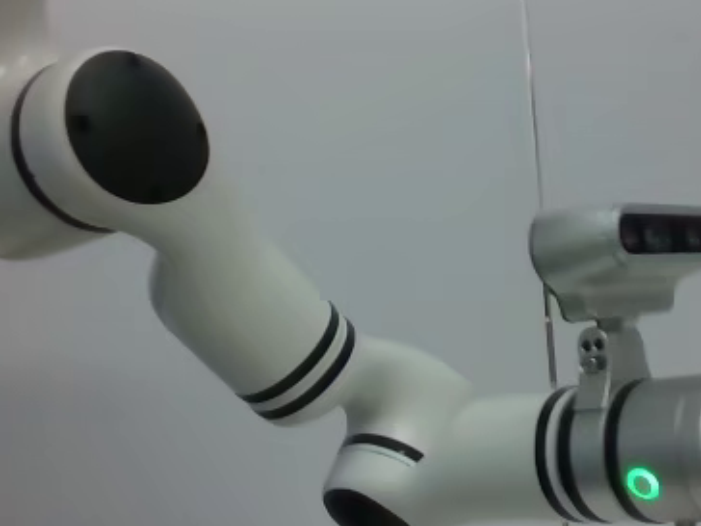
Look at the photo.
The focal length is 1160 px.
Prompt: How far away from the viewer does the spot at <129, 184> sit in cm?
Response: 48.2 cm

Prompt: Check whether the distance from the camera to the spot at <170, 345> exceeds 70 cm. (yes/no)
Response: Yes

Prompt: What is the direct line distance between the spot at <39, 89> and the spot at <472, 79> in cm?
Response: 44.2 cm

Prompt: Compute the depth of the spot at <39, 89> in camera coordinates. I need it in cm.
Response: 48.0 cm

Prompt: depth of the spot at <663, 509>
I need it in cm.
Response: 49.9 cm

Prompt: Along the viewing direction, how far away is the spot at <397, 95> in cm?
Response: 86.6 cm

